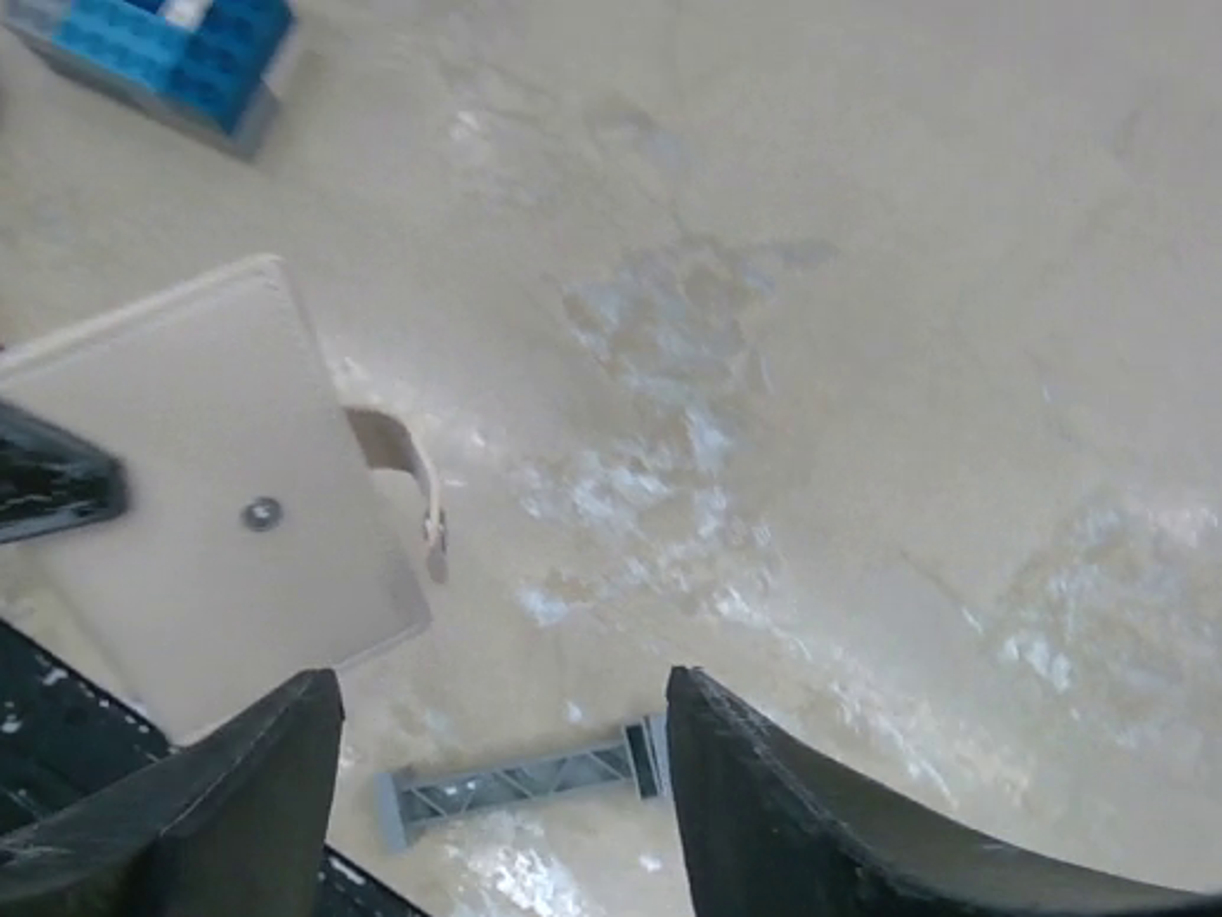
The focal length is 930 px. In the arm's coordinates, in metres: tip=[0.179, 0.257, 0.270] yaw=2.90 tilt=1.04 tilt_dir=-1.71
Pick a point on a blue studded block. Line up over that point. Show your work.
Blue studded block: at (171, 46)
Spot straight below the gripper: (605, 709)
Error right in the picture ≈ -0.184 m
Error up in the picture ≈ 0.290 m
Picture right, in the arm's axes = (cos(yaw), sin(yaw)) = (cos(2.90), sin(2.90)) = (-0.971, 0.239)
Picture up, in the arm's axes = (-sin(yaw), cos(yaw)) = (-0.239, -0.971)
Move = error right * picture right + error up * picture up = -0.184 * (-0.971, 0.239) + 0.290 * (-0.239, -0.971) = (0.109, -0.326) m
New position = tip + move = (0.179, 0.257) + (0.109, -0.326) = (0.288, -0.069) m
Length of the move = sqrt(0.109^2 + (-0.326)^2) = 0.344 m
Already lined up (within 0.02 m)? 0.344 >= 0.02, so no
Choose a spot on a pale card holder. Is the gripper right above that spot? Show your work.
Pale card holder: at (237, 506)
Spot straight below the gripper: (605, 709)
Error right in the picture ≈ -0.067 m
Error up in the picture ≈ 0.042 m
Picture right, in the arm's axes = (cos(yaw), sin(yaw)) = (cos(2.90), sin(2.90)) = (-0.971, 0.239)
Picture up, in the arm's axes = (-sin(yaw), cos(yaw)) = (-0.239, -0.971)
Move = error right * picture right + error up * picture up = -0.067 * (-0.971, 0.239) + 0.042 * (-0.239, -0.971) = (0.055, -0.057) m
New position = tip + move = (0.179, 0.257) + (0.055, -0.057) = (0.234, 0.200) m
Length of the move = sqrt(0.055^2 + (-0.057)^2) = 0.079 m
Lined up (within 0.02 m)? 0.079 >= 0.02, so no
